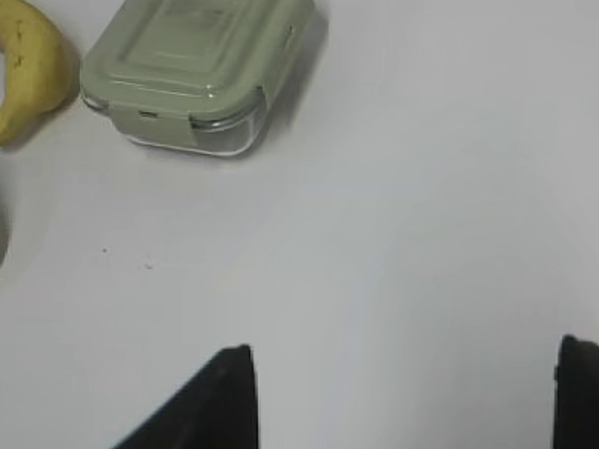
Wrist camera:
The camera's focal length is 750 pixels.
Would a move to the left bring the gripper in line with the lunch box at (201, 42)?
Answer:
Yes
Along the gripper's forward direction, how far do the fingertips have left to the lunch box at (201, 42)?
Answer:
31.5 centimeters ahead.
